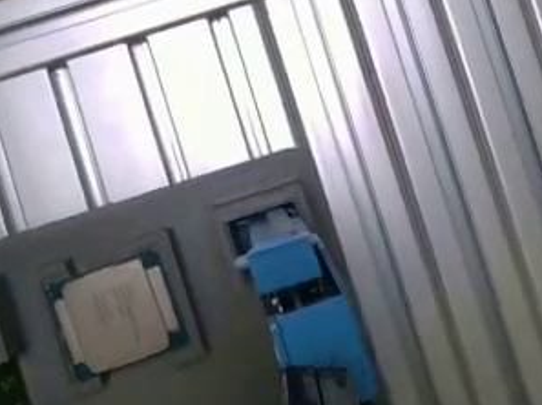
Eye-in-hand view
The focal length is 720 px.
### To make the small square silver chip at (119, 318) bump the disk by a sideways shove, should the shove go leftward or rightward, as the camera sees it?
[A] leftward
[B] rightward
[B] rightward

### If the disk slides right in the image, does the sideways gap between it and the small square silver chip at (119, 318) get smaller?
[A] yes
[B] no
[B] no

### For an observer way out past the disk and the small square silver chip at (119, 318), facing the camera, which would be the background object, the small square silver chip at (119, 318) or the disk?
[A] the disk
[B] the small square silver chip
[A] the disk

